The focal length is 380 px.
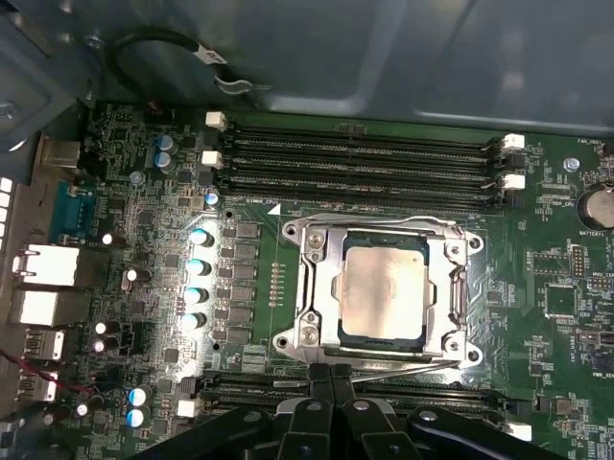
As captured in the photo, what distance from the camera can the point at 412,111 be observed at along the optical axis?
0.20 m

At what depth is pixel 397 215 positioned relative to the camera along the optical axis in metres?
0.19

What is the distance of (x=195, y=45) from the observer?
15.5cm

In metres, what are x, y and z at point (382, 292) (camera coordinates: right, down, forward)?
(0.037, 0.028, 0.183)

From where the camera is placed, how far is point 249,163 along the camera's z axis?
196mm

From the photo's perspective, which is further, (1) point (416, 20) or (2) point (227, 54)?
(2) point (227, 54)

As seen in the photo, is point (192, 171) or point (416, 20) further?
point (192, 171)

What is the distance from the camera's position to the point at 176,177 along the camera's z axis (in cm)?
19.7

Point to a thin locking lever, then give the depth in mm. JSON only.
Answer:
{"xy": [409, 371], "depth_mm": 183}

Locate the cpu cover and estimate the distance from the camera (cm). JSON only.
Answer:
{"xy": [321, 278], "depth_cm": 18.5}

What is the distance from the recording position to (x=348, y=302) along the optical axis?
0.599 feet

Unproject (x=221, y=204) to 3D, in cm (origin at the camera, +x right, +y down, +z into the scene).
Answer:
(-4.3, -1.5, 19.5)

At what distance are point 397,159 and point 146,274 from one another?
0.14 metres

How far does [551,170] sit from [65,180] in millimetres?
251

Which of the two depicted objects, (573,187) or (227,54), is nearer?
(227,54)

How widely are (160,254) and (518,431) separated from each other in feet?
0.61

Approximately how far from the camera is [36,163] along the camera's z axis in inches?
6.63

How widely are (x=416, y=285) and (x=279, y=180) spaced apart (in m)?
0.09

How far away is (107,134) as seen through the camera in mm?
200
